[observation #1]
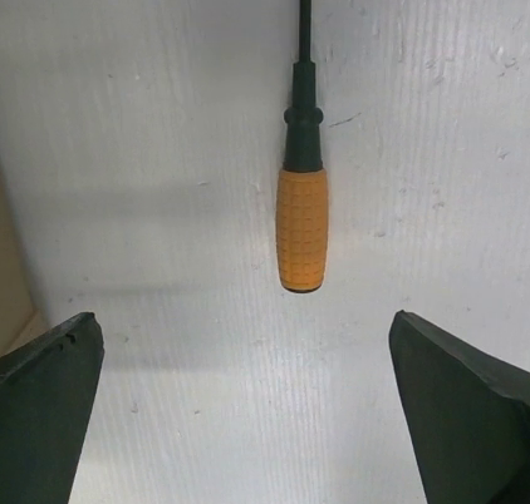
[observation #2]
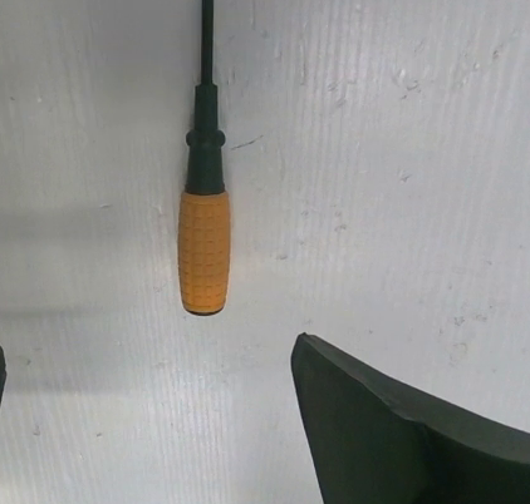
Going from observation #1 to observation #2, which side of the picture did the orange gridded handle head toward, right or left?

left

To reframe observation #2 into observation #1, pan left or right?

left

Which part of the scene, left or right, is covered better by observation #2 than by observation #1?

right

